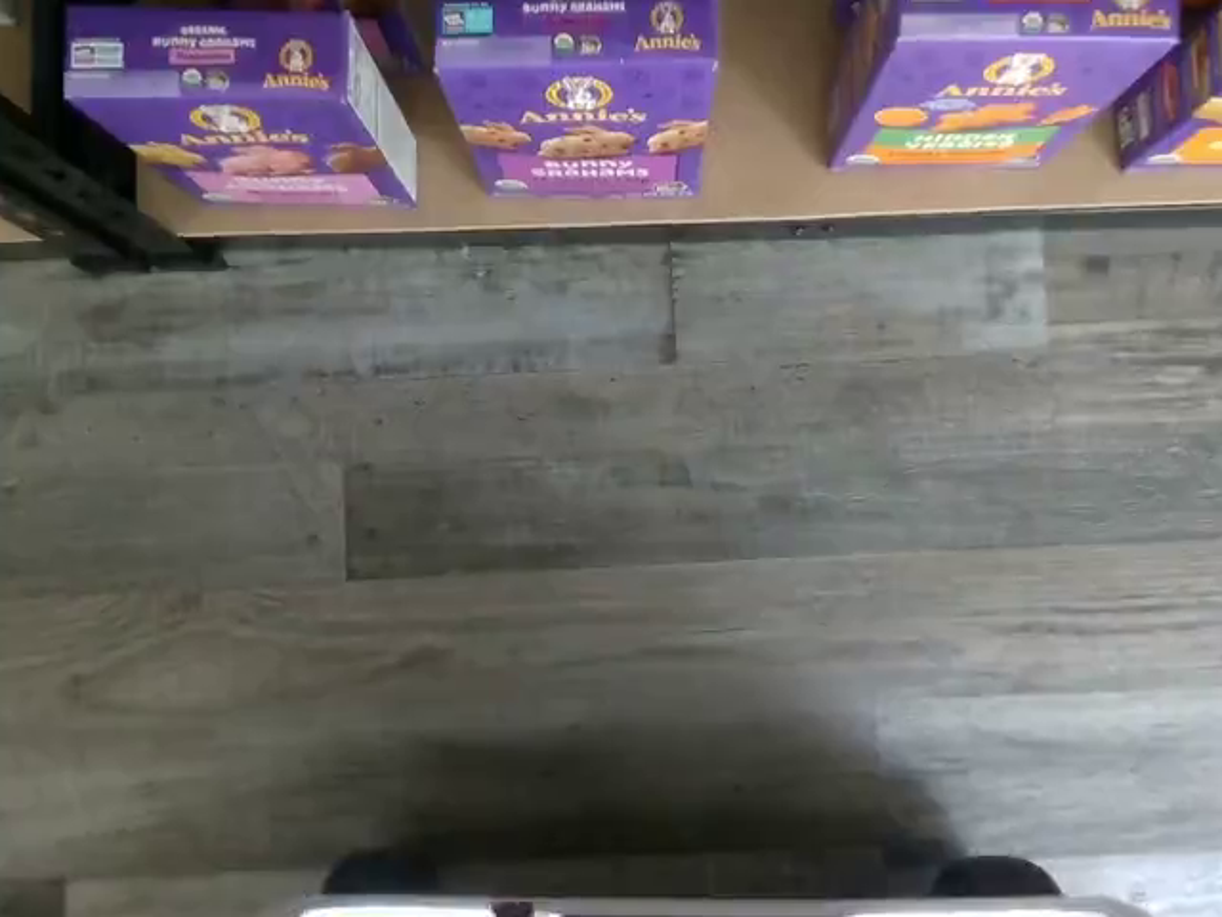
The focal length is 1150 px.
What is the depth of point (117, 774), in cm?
80.1
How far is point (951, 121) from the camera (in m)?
0.67
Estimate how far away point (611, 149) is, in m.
0.67
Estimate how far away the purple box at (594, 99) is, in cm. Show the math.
Actual span: about 13.5 cm
Endpoints: (449, 99), (711, 99)
Span in pixels = 711 - 449 = 262 px
Distance from the camera = focal length * actual span / span in pixels = 1150 * 13.5 / 262 = 59.3 cm
